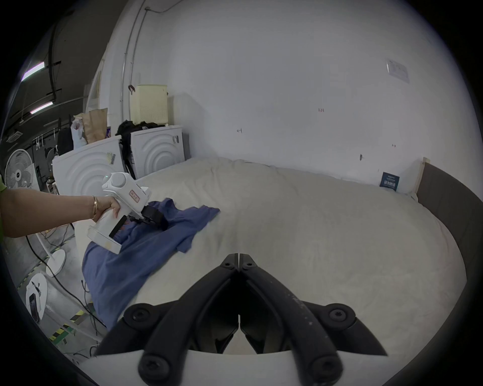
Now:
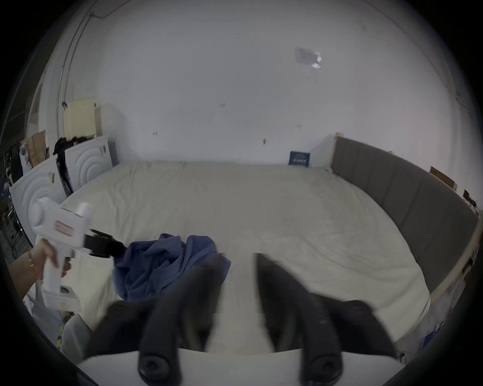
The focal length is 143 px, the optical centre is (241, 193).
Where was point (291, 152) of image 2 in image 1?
[384, 173]
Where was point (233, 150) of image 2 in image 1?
[328, 162]
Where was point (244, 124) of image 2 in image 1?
[342, 135]
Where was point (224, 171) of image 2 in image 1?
[326, 186]
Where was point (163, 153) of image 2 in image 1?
[247, 153]
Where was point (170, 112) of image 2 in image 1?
[260, 110]
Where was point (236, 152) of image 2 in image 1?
[331, 164]
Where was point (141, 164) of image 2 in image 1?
[221, 161]
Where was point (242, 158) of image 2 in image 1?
[335, 173]
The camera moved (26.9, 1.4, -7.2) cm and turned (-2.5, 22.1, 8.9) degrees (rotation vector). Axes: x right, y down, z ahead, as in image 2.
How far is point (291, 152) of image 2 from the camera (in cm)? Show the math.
Same point in image 1: (384, 173)
Lens distortion: too large to triangulate
Depth ≈ 109.9 cm
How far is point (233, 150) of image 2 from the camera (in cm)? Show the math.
Same point in image 1: (328, 162)
Lens distortion: too large to triangulate
Depth ≈ 112.4 cm
